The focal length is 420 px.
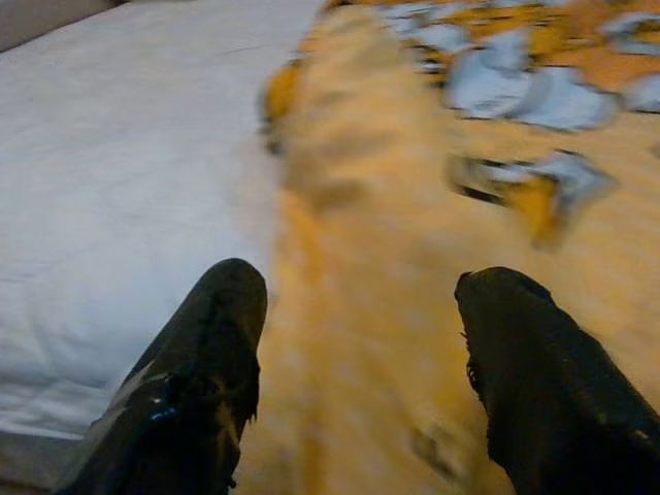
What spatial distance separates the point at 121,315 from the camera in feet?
1.088

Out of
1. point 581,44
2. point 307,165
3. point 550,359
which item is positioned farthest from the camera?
point 581,44

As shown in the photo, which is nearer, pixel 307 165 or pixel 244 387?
pixel 244 387

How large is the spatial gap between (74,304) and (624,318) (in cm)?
39.4

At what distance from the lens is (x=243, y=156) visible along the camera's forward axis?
1.467 ft

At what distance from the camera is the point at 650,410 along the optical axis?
0.060 metres

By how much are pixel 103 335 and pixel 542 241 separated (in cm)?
33.7

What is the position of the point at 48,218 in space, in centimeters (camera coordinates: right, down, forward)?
(-27.4, -2.6, 41.1)

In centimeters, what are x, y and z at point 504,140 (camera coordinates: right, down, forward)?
(16.4, -9.6, 38.6)

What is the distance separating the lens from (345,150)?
0.267 m

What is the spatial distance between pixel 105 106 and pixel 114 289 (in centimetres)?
38.3

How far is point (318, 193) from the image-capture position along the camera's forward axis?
0.967 feet

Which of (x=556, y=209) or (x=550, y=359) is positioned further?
(x=556, y=209)

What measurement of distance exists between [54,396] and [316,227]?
0.262 metres

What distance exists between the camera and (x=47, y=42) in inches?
36.49

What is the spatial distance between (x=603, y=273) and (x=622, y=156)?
0.471ft

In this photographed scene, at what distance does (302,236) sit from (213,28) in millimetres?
753

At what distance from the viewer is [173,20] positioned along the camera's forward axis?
95.7 cm

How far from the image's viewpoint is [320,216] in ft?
0.962

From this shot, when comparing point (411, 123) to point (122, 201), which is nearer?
point (411, 123)

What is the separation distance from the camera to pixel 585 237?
0.289 metres

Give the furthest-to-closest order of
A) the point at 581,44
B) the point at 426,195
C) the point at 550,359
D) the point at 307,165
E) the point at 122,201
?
the point at 581,44 > the point at 122,201 > the point at 307,165 > the point at 426,195 > the point at 550,359

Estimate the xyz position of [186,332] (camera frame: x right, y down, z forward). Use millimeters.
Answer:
(-23, 15, 69)
